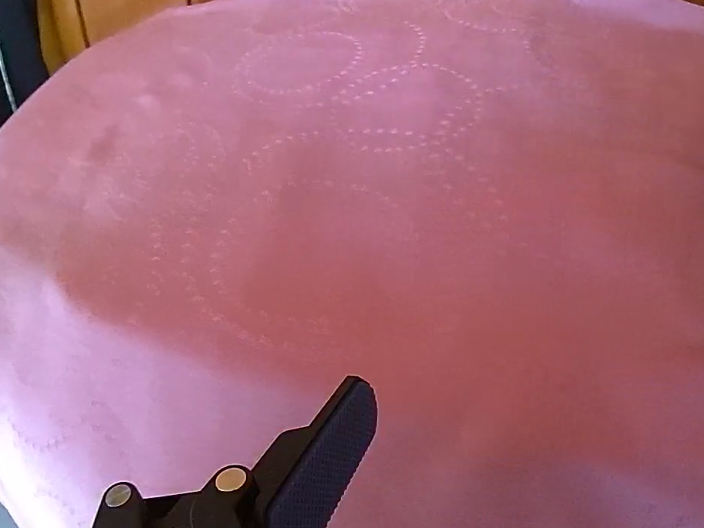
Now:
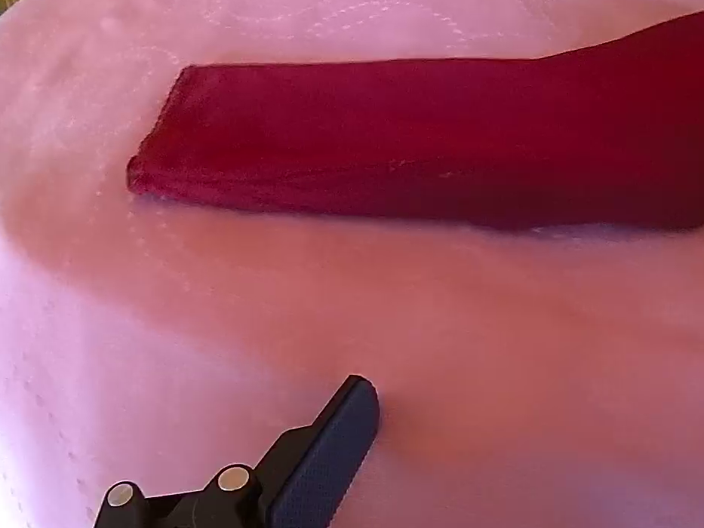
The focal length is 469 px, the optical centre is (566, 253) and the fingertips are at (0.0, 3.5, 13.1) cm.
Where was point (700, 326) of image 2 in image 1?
out of view
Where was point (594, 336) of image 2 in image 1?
[600, 350]
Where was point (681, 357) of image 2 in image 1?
[690, 366]
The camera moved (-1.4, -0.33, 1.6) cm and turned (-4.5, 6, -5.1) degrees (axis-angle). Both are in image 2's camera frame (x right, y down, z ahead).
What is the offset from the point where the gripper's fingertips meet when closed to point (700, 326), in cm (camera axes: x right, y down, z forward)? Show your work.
Same point in image 1: out of view, so can't triangulate
Depth by eye ≈ 17.2 cm
Right of the camera ≈ 5.1 cm
Down from the camera ≈ 2.8 cm
Offset = (right, down, depth) - fingertips = (5.1, 2.8, 17.2) - (0.0, 3.5, 13.1) = (5.1, -0.7, 4.1) cm
Between the fingers? no
